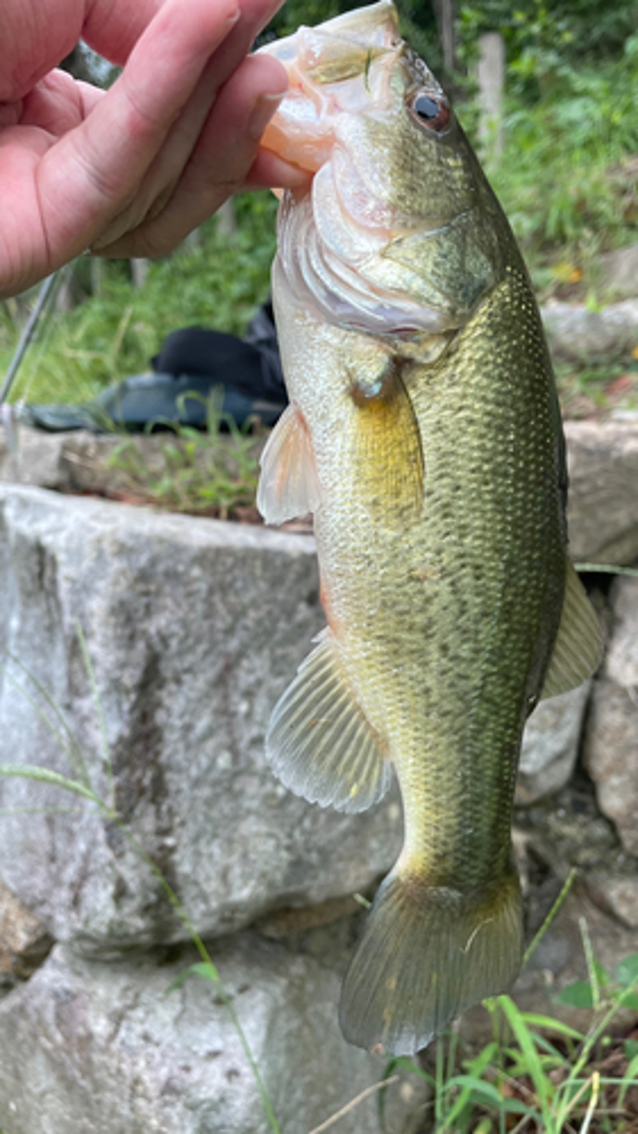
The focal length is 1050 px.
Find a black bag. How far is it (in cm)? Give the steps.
Location: (182, 379)
Opposite edges: (23, 420), (280, 361)
Span in pixels = √((280 - 23)² + (420 - 361)²) = 264 px
Actual span ≈ 36.0 cm
Depth = focal length × actual span / span in pixels = 1050 × 36.0 / 264 = 143.2 cm
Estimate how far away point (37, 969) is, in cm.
98.9
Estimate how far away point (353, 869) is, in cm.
98.7
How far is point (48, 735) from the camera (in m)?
0.967
